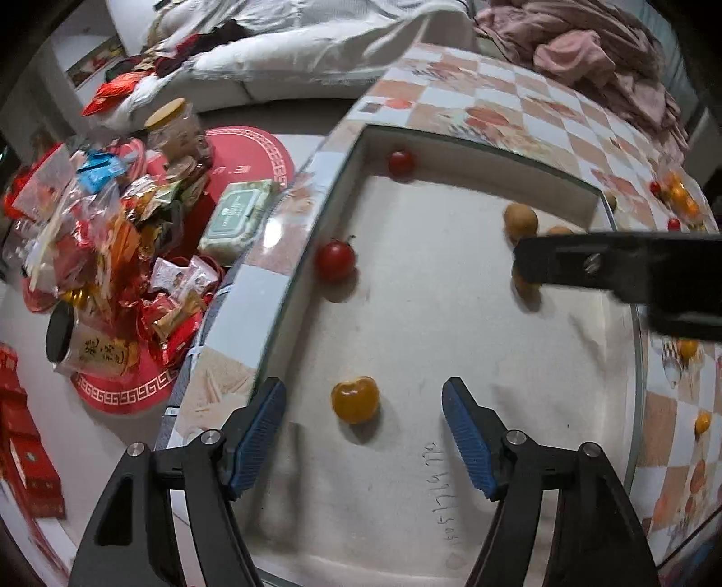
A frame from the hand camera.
What's the camera depth reading for point (169,216)? A rough figure will do. Tell me briefly.

Its depth is about 37 centimetres.

Depth comparison between point (516,289) and the yellow cherry tomato at (354,399): which is farther? Tell me briefly.

That's point (516,289).

How far back from the lens is the red cherry tomato at (335,259)? A rough figure will do. Tell me briefly.

It's about 15 centimetres away.

Depth-wise, point (139,378) or point (421,268): which comes first? Tell me briefly.

Should be point (421,268).

How far is the red cherry tomato at (335,259) to the white tray at (451,342)? A rough figure will do. Tell me briefly.

Best guess: 8 centimetres.

Distance, the yellow cherry tomato at (354,399) to point (169,216)? A rough figure will do. Tell me briefly.

Roughly 45 centimetres in a straight line.

